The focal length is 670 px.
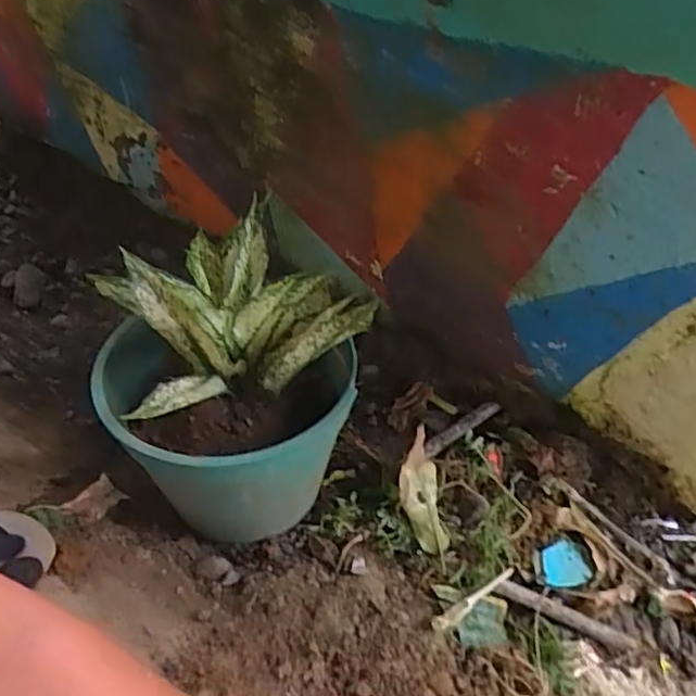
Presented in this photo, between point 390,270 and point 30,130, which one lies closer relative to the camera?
point 390,270

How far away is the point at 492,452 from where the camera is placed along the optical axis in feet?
2.399

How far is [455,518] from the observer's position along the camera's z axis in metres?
0.690

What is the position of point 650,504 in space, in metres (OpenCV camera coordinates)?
(0.338, 0.174, 0.739)

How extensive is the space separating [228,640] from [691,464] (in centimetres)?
48.8

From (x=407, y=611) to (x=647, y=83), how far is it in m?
0.488

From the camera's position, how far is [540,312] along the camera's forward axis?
2.265ft

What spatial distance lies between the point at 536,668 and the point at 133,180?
0.828 metres

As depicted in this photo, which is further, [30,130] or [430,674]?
[30,130]

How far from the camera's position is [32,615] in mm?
290

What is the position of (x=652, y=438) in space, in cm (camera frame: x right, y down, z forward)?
(32.2, 9.5, 70.1)

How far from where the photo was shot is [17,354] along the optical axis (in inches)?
33.37

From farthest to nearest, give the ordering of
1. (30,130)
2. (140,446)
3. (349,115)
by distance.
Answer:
(30,130) > (349,115) > (140,446)

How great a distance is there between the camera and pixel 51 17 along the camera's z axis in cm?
87.5

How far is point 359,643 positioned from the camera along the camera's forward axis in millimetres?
570

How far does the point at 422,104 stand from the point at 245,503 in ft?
1.384

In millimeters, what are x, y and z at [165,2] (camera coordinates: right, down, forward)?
(-207, -391, 755)

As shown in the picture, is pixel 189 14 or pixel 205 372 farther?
pixel 189 14

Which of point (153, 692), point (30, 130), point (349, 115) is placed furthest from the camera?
point (30, 130)

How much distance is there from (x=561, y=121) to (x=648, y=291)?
6.94 inches

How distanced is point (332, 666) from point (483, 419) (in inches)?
13.27

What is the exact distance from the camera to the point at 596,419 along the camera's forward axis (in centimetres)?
72.9

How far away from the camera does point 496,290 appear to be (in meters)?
0.717
